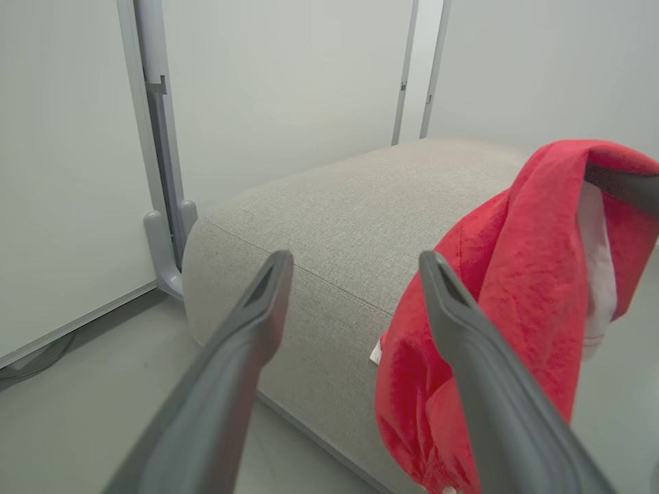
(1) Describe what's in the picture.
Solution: A gripper's two grey fingers are in front of a beige upholstered seat or cushion, with a red cloth hanging on the right and white partition panels behind.
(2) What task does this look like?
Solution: Probably handling a piece of cloth
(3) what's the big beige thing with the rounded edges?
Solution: It looks like an upholstered seat or cushion.
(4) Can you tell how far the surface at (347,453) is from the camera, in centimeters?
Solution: approx. 43.0 centimeters
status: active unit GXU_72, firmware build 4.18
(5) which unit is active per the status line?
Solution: The active unit is GXU_72.
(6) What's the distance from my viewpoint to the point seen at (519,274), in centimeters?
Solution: approx. 12.5 centimeters
